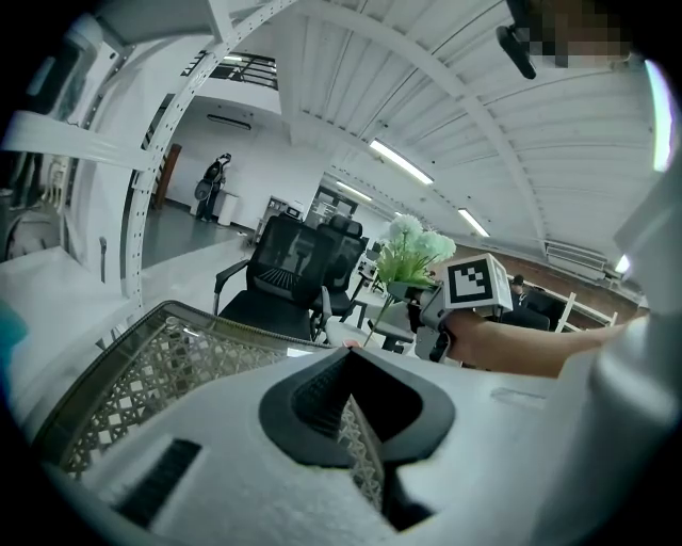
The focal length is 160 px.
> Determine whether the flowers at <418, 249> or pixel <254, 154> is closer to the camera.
The flowers at <418, 249>.
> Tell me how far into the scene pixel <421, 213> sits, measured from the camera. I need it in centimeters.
472.2 cm.
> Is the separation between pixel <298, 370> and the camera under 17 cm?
Yes.
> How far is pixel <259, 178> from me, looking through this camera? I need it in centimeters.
331.9 cm.
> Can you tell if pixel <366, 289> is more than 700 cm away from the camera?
No.
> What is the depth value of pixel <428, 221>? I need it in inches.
188.2 in.
